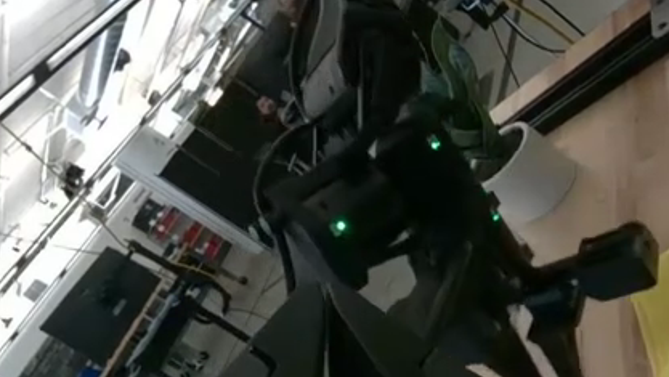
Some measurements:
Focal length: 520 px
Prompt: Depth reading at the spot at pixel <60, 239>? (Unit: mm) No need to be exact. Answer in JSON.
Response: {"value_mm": 4563}

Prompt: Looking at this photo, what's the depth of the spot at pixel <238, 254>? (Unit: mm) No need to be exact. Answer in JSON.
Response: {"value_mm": 4925}

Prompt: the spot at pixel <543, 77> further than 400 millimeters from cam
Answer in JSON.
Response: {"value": true}

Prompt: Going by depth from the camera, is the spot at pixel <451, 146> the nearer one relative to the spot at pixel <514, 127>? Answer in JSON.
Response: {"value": true}

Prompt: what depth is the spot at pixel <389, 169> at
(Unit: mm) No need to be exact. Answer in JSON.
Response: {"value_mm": 321}

